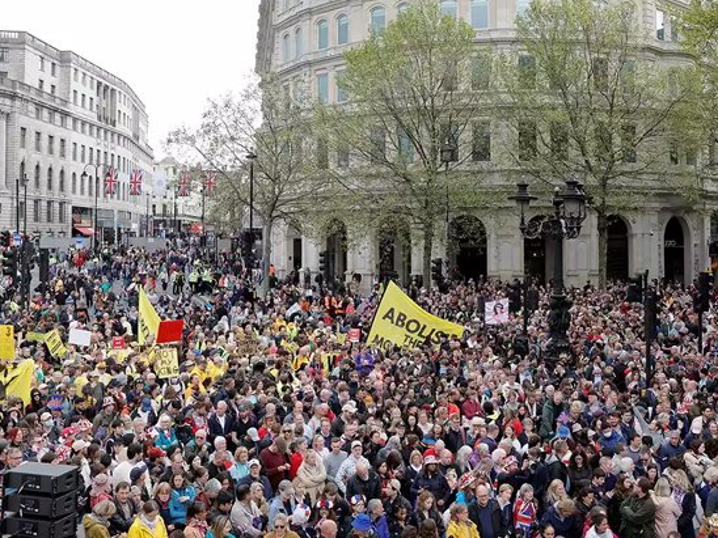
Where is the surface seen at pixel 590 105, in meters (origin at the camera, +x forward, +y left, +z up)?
(38.78, -10.45, 7.41)

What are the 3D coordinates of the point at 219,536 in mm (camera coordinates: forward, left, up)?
(8960, 1414, -2716)

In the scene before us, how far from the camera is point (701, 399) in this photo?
1540cm

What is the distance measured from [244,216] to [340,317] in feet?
104

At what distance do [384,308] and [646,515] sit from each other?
1164 centimetres

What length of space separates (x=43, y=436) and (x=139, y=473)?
294 centimetres

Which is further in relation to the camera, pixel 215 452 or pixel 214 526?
pixel 215 452

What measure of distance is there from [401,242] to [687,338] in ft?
67.1

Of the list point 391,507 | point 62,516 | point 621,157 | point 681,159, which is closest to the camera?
point 62,516

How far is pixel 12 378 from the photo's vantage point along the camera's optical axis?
635 inches

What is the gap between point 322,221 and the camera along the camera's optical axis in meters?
42.3

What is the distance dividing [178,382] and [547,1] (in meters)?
36.2

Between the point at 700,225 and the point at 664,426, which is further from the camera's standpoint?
the point at 700,225

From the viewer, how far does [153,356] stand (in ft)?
64.9

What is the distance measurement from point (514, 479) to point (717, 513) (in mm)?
2594

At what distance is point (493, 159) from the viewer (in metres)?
45.7

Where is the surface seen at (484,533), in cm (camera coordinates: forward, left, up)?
(975, -141, -297)

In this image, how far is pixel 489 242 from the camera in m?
47.7

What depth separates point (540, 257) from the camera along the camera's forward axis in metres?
50.7

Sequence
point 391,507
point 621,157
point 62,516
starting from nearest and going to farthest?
1. point 62,516
2. point 391,507
3. point 621,157

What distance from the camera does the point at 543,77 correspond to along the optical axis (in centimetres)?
3974

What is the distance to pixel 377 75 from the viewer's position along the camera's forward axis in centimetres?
3872

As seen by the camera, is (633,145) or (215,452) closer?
(215,452)
